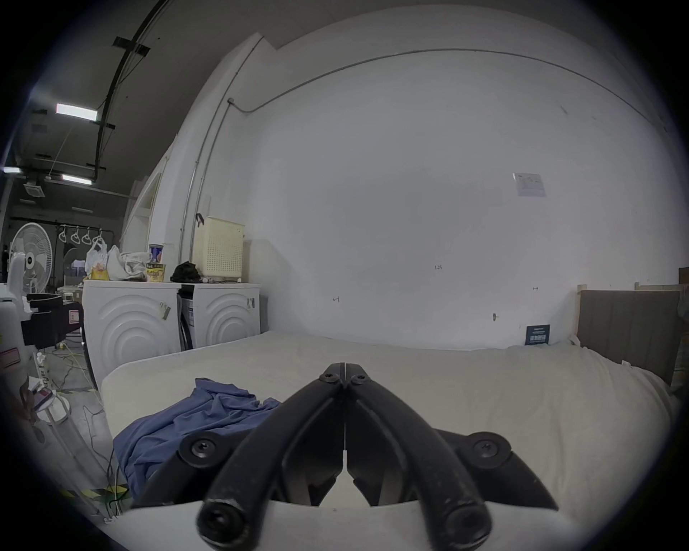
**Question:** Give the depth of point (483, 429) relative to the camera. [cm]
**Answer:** 31.5

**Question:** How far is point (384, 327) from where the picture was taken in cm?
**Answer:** 119.3

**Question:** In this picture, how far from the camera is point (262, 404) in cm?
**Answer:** 46.5

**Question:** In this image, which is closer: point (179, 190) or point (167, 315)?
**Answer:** point (167, 315)

